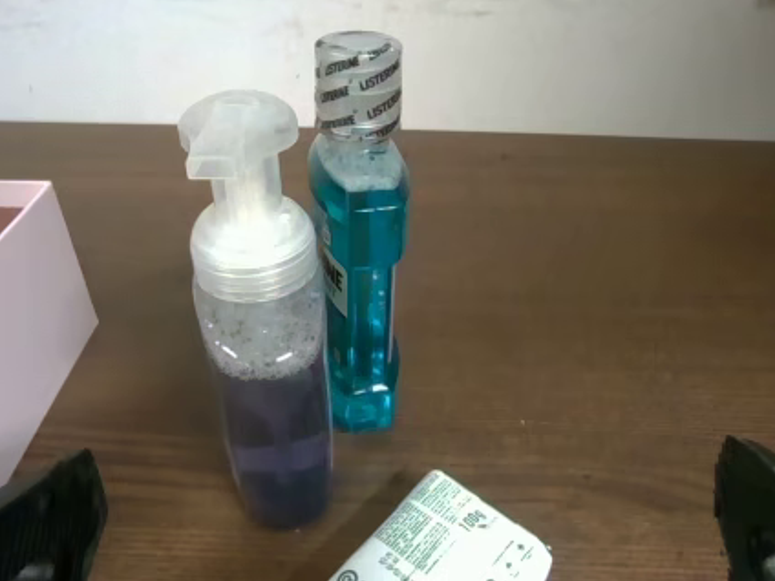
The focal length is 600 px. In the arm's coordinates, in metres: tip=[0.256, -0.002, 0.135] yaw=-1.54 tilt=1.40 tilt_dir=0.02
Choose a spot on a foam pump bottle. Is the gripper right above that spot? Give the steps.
Foam pump bottle: pixel (254, 256)
Spot straight below the gripper: below the picture
Offset right in the picture ≈ -0.040 m
Offset up in the picture ≈ 0.092 m
Picture right, in the arm's axes = (cos(yaw), sin(yaw)) = (cos(-1.54), sin(-1.54)) = (0.031, -1.000)
Picture up, in the arm's axes = (-sin(yaw), cos(yaw)) = (1.000, 0.031)
Move = offset right × picture right + offset up × picture up = -0.040 × (0.031, -1.000) + 0.092 × (1.000, 0.031) = (0.091, 0.043) m
Goal = tip + move = (0.256, -0.002) + (0.091, 0.043) = (0.347, 0.041) m
Length of the move = √(0.091² + 0.043²) = 0.101 m
Lined up (within 0.02 m)? 0.101 ≥ 0.02, so no
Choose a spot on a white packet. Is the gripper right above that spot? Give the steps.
White packet: pixel (446, 549)
Spot straight below the gripper: below the picture
Offset right in the picture ≈ 0.025 m
Offset up in the picture ≈ 0.055 m
Picture right, in the arm's axes = (cos(yaw), sin(yaw)) = (cos(-1.54), sin(-1.54)) = (0.031, -1.000)
Picture up, in the arm's axes = (-sin(yaw), cos(yaw)) = (1.000, 0.031)
Move = offset right × picture right + offset up × picture up = 0.025 × (0.031, -1.000) + 0.055 × (1.000, 0.031) = (0.056, -0.023) m
Goal = tip + move = (0.256, -0.002) + (0.056, -0.023) = (0.312, -0.025) m
Length of the move = √(0.056² + (-0.023)²) = 0.061 m
Lined up (within 0.02 m)? 0.061 ≥ 0.02, so no
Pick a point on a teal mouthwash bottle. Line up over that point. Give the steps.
Teal mouthwash bottle: pixel (357, 159)
Spot straight below the gripper: below the picture
Offset right in the picture ≈ -0.011 m
Offset up in the picture ≈ 0.139 m
Picture right, in the arm's axes = (cos(yaw), sin(yaw)) = (cos(-1.54), sin(-1.54)) = (0.031, -1.000)
Picture up, in the arm's axes = (-sin(yaw), cos(yaw)) = (1.000, 0.031)
Move = offset right × picture right + offset up × picture up = -0.011 × (0.031, -1.000) + 0.139 × (1.000, 0.031) = (0.139, 0.015) m
Goal = tip + move = (0.256, -0.002) + (0.139, 0.015) = (0.395, 0.013) m
Length of the move = √(0.139² + 0.015²) = 0.140 m
Lined up before the move (within 0.02 m)? 0.140 ≥ 0.02, so no
